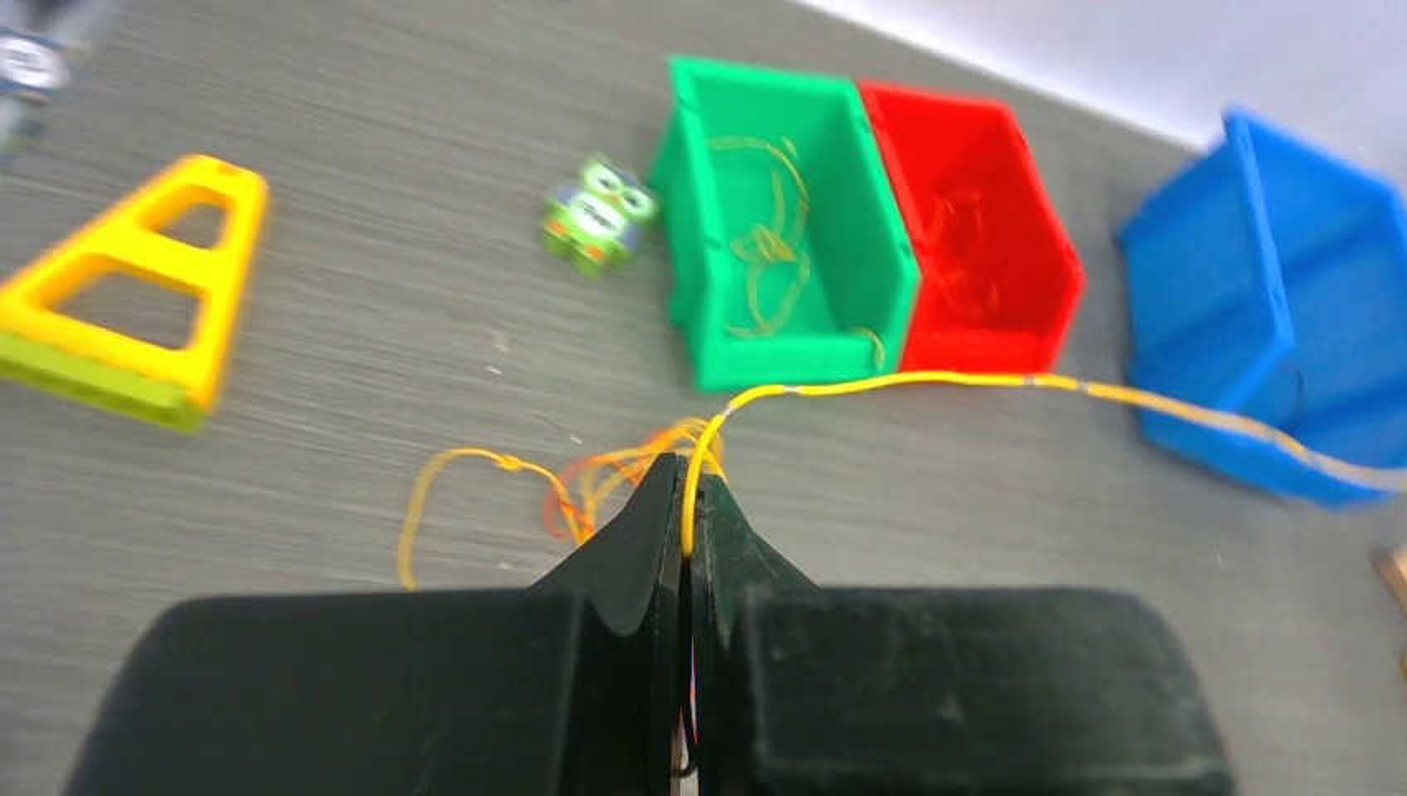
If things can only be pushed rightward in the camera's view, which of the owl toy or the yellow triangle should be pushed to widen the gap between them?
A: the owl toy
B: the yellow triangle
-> A
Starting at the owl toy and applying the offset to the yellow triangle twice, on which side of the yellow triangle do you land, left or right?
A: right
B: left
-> B
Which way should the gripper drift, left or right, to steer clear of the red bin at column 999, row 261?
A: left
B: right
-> A
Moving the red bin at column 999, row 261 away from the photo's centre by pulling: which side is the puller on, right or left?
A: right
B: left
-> A
